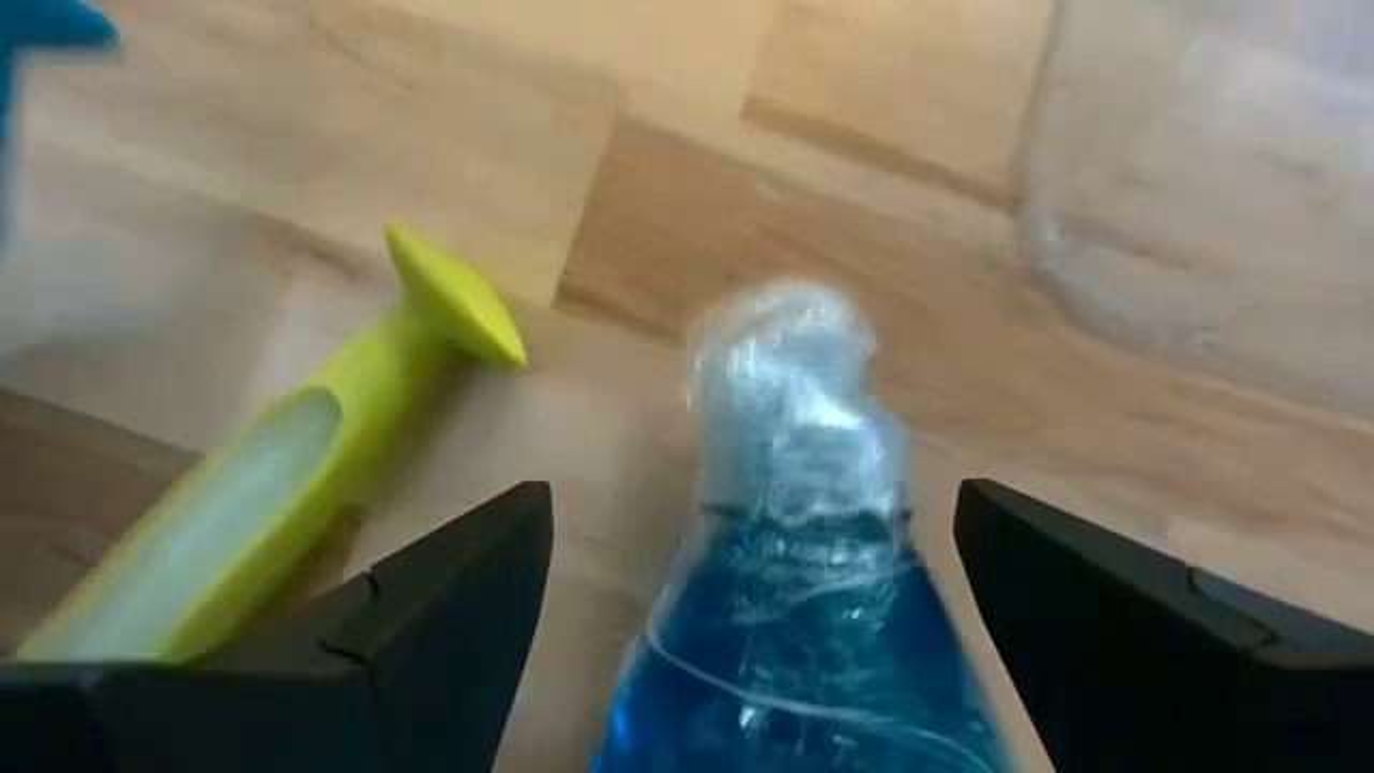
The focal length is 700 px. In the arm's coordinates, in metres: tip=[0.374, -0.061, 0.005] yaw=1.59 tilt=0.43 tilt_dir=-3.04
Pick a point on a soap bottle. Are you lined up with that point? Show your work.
Soap bottle: pixel (795, 580)
Where the gripper would land: (766, 500)
Gap right in the picture ≈ 0.005 m
Gap up in the picture ≈ -0.013 m
Picture right, in the arm's axes = (cos(yaw), sin(yaw)) = (cos(1.59), sin(1.59)) = (-0.019, 1.000)
Picture up, in the arm's axes = (-sin(yaw), cos(yaw)) = (-1.000, -0.019)
Move = gap right × picture right + gap up × picture up = 0.005 × (-0.019, 1.000) + (-0.013) × (-1.000, -0.019) = (0.013, 0.005) m
Goal = tip + move = (0.374, -0.061) + (0.013, 0.005) = (0.387, -0.056) m
Distance to move = √(0.013² + 0.005²) = 0.014 m
Lined up (within 0.02 m)? 0.014 < 0.02, so yes
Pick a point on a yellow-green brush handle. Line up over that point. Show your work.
Yellow-green brush handle: pixel (280, 516)
Where the gripper would land: (766, 500)
Gap right in the picture ≈ -0.076 m
Gap up in the picture ≈ -0.003 m
Picture right, in the arm's axes = (cos(yaw), sin(yaw)) = (cos(1.59), sin(1.59)) = (-0.019, 1.000)
Picture up, in the arm's axes = (-sin(yaw), cos(yaw)) = (-1.000, -0.019)
Move = gap right × picture right + gap up × picture up = -0.076 × (-0.019, 1.000) + (-0.003) × (-1.000, -0.019) = (0.004, -0.076) m
Goal = tip + move = (0.374, -0.061) + (0.004, -0.076) = (0.378, -0.137) m
Distance to move = √(0.004² + (-0.076)²) = 0.076 m
Lined up before the move (within 0.02 m)? 0.076 ≥ 0.02, so no
